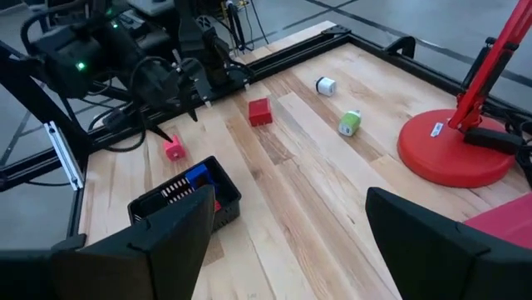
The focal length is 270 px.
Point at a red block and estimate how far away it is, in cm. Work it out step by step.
Location: (259, 115)
Edge pixels: (248, 114), (270, 110)
Size in the image = sqrt((270 - 248)^2 + (114 - 110)^2) = 22 px
Real size: about 4.7 cm
Distance from the camera = focal length * real size / size in the image = 270 * 4.7 / 22 = 57.7 cm
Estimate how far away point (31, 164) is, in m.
0.625
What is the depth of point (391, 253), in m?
0.088
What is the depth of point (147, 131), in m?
0.651
